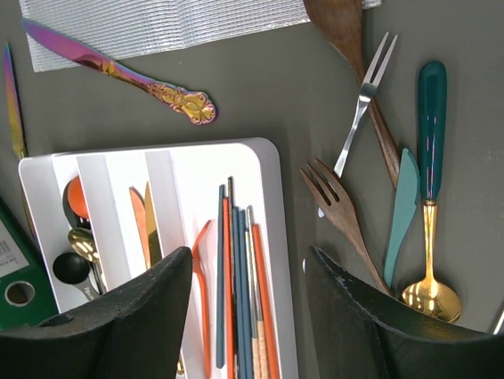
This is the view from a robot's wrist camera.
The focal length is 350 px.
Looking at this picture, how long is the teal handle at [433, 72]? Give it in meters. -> 0.083 meters
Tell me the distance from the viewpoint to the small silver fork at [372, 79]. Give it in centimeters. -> 22.0 centimeters
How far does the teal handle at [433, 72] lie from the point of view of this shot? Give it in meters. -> 0.203 meters
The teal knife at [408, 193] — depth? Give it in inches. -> 8.9 inches
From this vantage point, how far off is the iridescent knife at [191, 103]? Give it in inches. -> 11.1 inches
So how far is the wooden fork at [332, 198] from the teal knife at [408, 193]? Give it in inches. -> 2.0 inches
